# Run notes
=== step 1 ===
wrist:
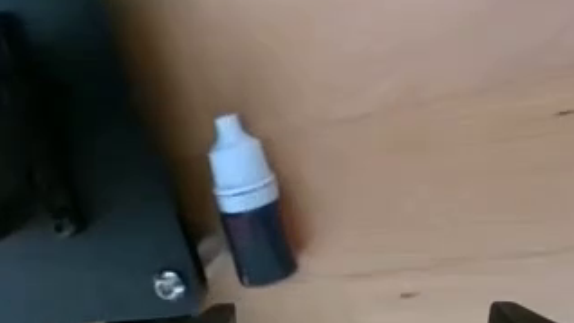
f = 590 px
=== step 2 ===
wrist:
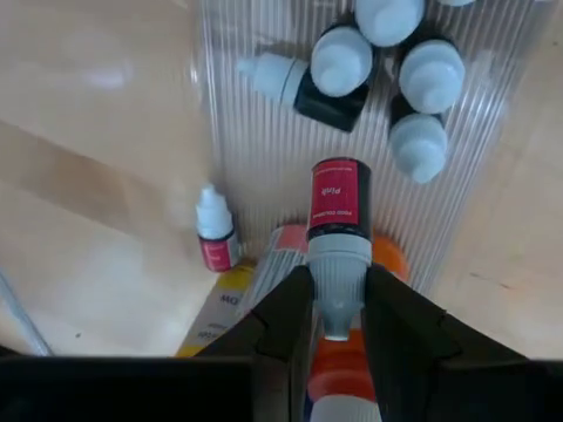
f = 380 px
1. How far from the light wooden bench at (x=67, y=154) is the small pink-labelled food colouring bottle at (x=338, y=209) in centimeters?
18.0 cm
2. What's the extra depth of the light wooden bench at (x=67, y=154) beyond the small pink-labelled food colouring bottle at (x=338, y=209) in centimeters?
11.6 cm
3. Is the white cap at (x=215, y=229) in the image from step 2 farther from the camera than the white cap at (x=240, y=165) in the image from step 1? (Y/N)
Y
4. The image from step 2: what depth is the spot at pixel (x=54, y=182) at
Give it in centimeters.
23.5 cm
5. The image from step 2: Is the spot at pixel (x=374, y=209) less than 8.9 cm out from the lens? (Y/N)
N
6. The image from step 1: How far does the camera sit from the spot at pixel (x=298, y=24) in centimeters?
15.9 cm
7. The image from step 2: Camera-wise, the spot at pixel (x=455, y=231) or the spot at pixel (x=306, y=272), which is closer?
the spot at pixel (x=306, y=272)
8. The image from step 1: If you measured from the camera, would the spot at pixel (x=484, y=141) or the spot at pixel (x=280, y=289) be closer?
the spot at pixel (x=484, y=141)
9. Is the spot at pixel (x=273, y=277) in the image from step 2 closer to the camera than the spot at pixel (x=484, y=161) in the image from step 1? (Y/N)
N
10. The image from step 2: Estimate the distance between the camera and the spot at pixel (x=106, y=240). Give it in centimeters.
25.4 cm
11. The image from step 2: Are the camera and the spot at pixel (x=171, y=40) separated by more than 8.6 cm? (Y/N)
Y
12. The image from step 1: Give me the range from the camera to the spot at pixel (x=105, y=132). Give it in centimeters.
16.2 cm
